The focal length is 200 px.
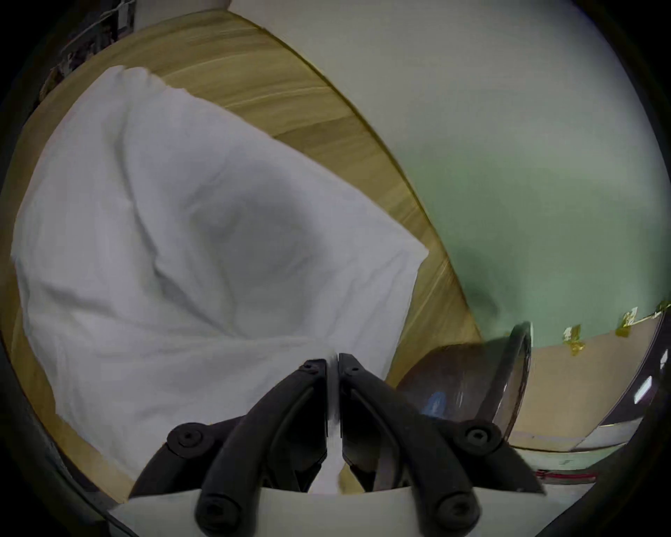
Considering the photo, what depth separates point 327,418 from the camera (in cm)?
7.9

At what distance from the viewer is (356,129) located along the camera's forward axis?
0.853 ft

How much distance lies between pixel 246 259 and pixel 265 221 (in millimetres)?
39

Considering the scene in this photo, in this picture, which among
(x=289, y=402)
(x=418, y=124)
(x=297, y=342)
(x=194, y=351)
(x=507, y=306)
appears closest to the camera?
(x=289, y=402)

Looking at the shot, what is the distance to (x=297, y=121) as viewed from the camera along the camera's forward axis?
0.21 metres

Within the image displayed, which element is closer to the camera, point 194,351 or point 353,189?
point 194,351

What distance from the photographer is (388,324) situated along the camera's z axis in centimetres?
24.6

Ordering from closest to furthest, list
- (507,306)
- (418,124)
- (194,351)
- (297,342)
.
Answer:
(194,351)
(297,342)
(418,124)
(507,306)

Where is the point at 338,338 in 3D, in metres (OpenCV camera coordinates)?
(0.003, 0.074, 0.203)

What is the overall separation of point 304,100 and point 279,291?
269 millimetres

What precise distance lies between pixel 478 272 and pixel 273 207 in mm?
369

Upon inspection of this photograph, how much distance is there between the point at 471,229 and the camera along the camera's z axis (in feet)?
0.93

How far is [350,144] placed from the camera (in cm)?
24.9

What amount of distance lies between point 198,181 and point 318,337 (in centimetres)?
18.9

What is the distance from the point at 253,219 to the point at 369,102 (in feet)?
0.89

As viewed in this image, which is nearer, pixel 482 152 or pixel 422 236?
pixel 482 152

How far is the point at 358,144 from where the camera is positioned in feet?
0.84

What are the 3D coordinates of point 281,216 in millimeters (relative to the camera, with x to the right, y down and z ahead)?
(-52, -50, 181)

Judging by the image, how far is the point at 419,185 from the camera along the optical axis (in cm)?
29.8

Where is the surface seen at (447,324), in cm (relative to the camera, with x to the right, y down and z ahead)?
(21.0, 10.3, 32.5)

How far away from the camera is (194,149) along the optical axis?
137 mm

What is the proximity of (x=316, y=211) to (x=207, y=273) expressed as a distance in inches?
4.80

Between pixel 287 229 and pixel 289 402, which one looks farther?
pixel 287 229
